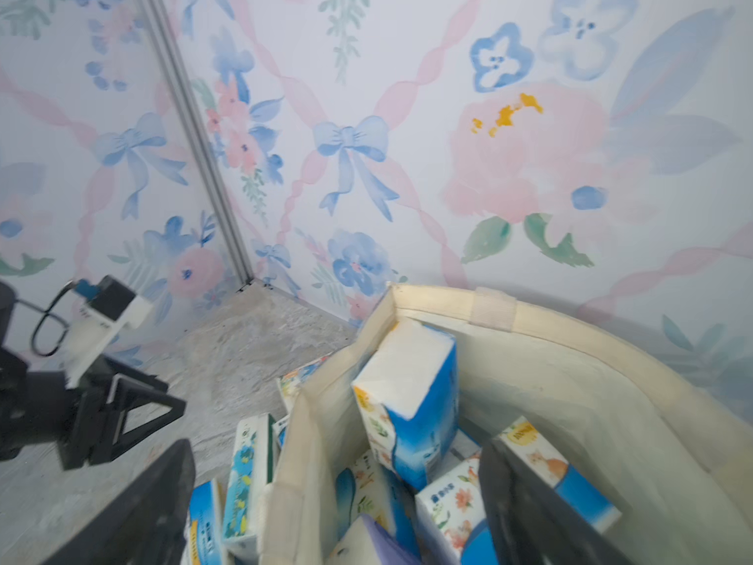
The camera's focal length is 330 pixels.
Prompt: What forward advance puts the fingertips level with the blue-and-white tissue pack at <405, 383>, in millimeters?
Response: 159

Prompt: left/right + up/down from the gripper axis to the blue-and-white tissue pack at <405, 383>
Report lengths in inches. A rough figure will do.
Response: 2 to the right; 5 down

